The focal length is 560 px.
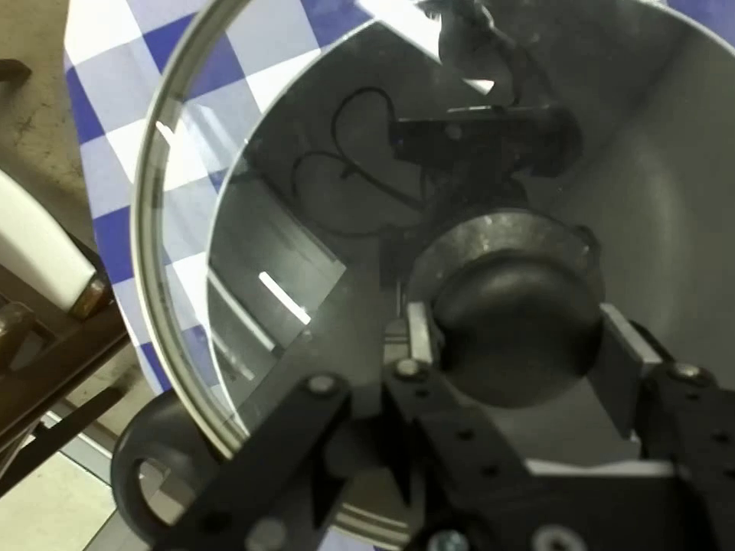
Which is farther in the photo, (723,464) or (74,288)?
(74,288)

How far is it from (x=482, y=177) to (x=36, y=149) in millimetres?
1151

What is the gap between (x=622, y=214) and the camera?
18.7 centimetres

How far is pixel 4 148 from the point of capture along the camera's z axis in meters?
1.11

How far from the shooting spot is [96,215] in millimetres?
343

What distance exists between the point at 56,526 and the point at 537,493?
5.112 ft

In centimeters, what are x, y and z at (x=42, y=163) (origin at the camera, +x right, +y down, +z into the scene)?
(-61.5, -21.3, 111.2)

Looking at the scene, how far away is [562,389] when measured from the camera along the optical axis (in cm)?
15.2

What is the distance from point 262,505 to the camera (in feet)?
0.29

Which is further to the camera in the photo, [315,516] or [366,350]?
[366,350]

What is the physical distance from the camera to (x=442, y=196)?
0.625ft

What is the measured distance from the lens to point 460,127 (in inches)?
7.16

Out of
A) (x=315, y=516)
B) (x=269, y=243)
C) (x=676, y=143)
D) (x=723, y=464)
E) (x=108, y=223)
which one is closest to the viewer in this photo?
(x=723, y=464)

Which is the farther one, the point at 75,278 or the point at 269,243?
the point at 75,278

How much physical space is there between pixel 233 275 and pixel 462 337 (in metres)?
0.10

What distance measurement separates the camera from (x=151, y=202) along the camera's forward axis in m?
0.20

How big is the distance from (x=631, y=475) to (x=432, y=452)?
1.37 inches

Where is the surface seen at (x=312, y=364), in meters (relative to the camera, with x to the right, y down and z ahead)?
(-0.021, 0.035, 0.220)

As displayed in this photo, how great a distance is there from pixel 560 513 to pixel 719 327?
15.9 centimetres

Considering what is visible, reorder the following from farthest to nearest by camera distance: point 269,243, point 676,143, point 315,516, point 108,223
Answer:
point 108,223
point 269,243
point 676,143
point 315,516

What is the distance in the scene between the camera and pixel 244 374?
0.23m

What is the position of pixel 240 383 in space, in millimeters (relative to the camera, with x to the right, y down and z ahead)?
(-50, 43, 228)

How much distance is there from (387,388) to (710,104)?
14.0 centimetres
